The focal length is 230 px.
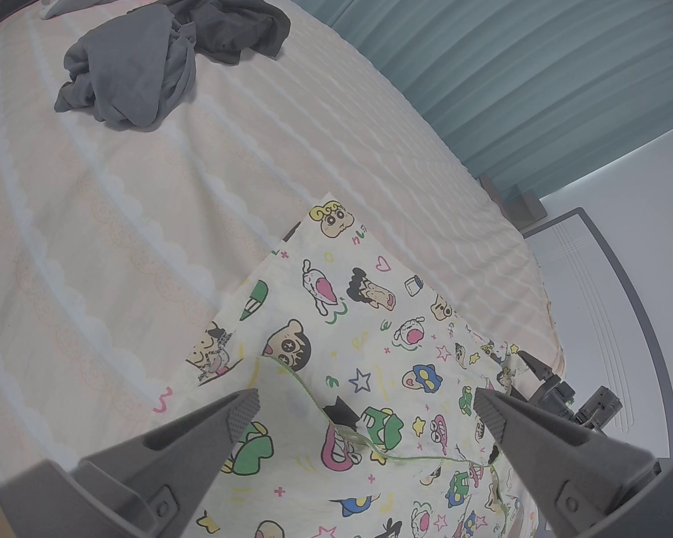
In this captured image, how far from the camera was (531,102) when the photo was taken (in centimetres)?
84.6

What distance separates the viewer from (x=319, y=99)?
1.289ft

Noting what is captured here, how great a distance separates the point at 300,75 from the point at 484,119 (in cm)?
123.4

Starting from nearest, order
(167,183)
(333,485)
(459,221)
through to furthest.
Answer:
(333,485), (167,183), (459,221)

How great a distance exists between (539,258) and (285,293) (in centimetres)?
130.9

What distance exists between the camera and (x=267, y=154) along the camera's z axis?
9.95 inches

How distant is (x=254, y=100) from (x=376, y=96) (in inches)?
20.57

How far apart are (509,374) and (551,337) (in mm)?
261

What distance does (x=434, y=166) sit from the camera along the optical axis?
0.640 meters

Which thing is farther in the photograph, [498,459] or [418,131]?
[418,131]

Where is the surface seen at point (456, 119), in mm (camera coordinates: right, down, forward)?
(684, -906, 1112)

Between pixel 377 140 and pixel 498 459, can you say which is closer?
pixel 498 459

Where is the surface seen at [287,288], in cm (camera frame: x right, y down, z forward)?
(-4.1, 1.7, 19.4)

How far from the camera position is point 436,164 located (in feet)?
2.164

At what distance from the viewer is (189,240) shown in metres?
0.166

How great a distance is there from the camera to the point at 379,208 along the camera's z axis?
1.125 feet

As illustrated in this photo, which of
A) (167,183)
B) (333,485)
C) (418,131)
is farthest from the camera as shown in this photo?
(418,131)

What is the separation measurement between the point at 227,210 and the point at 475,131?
1520mm

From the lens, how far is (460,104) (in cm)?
104.3

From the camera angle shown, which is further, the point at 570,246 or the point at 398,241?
the point at 570,246

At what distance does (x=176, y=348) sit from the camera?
13.3 cm

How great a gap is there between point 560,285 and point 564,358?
51.9 centimetres

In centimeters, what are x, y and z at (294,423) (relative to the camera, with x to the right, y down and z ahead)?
(-3.1, 10.3, 13.6)
